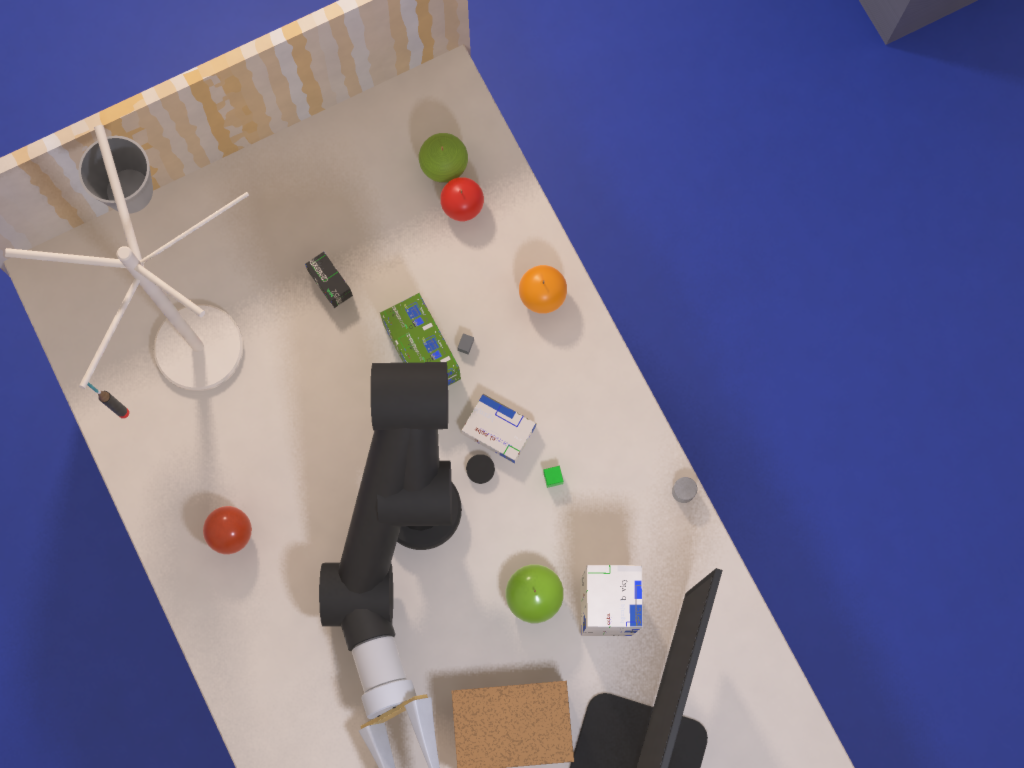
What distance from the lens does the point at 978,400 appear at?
114.92 inches

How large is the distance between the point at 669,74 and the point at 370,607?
4.473 feet

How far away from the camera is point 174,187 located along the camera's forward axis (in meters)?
2.37

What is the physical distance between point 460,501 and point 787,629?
2.817 feet

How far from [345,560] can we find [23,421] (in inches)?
40.70

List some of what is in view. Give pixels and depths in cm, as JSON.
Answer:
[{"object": "ball", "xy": [227, 530], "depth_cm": 219.0}, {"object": "marker", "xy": [113, 404], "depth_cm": 198.4}]

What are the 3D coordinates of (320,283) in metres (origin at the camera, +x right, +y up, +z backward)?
(-0.274, 0.144, -2.293)

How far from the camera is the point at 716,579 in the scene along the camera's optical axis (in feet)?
6.04

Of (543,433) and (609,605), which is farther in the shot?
(543,433)

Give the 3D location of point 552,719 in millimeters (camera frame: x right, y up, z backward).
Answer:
(53, -440, -2107)

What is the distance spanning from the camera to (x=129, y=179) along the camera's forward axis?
6.694 ft

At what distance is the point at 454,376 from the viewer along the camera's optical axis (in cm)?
226.6

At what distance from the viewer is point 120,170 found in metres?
2.04

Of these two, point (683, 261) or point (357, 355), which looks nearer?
point (357, 355)

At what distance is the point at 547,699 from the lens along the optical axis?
6.930ft

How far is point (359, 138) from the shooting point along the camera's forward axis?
2.38 metres

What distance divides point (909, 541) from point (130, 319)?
4.668 feet

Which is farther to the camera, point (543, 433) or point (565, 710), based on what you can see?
point (543, 433)
